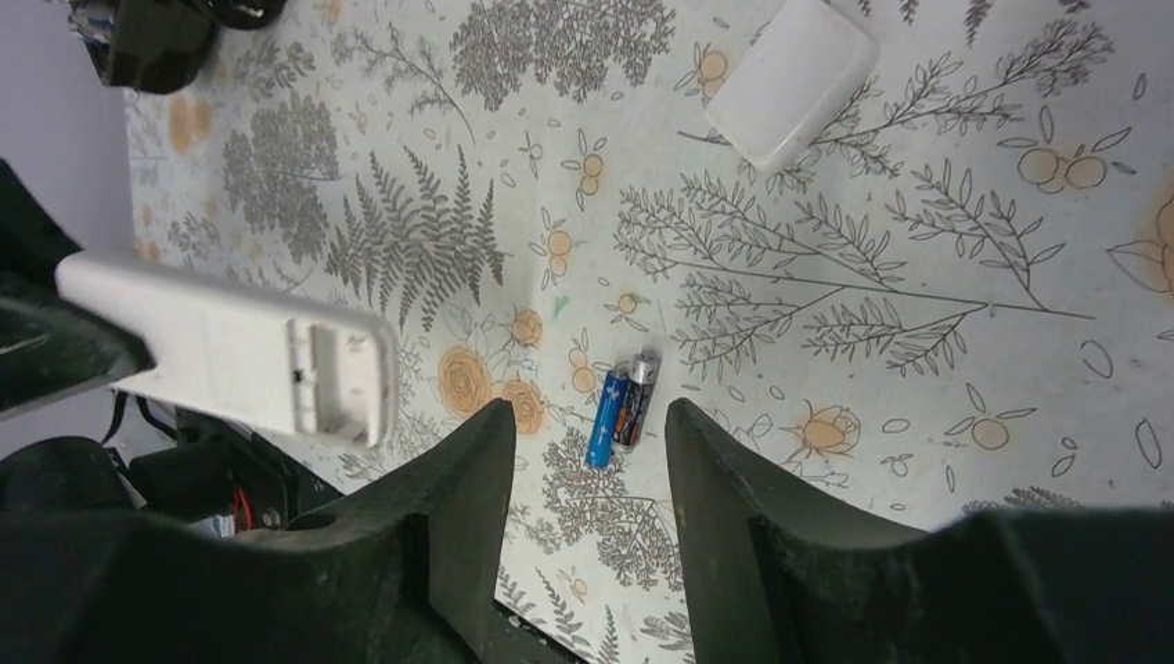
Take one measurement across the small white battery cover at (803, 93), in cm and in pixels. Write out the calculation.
Actual size ≈ 3.6 cm
Opposite edges: (749, 51), (833, 116)
Size in pixels = √((833 − 749)² + (116 − 51)²) = 106 px
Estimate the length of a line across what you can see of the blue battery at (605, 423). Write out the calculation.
Actual size ≈ 4.5 cm
Opposite edges: (595, 466), (620, 364)
Size in pixels = √((620 − 595)² + (466 − 364)²) = 105 px
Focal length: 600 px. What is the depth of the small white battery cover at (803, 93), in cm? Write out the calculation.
Distance from the camera = focal length × actual size / size in pixels = 600 × 3.6 / 106 = 20.4 cm
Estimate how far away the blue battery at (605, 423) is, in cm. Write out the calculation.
Distance from the camera = focal length × actual size / size in pixels = 600 × 4.5 / 105 = 25.7 cm
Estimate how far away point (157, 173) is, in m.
0.52
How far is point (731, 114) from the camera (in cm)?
20.2
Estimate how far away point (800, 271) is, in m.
0.20
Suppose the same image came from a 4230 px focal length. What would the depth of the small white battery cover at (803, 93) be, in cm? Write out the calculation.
Distance from the camera = focal length × actual size / size in pixels = 4230 × 3.6 / 106 = 143.7 cm
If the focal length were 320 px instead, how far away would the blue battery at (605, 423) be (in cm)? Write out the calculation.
Distance from the camera = focal length × actual size / size in pixels = 320 × 4.5 / 105 = 13.7 cm
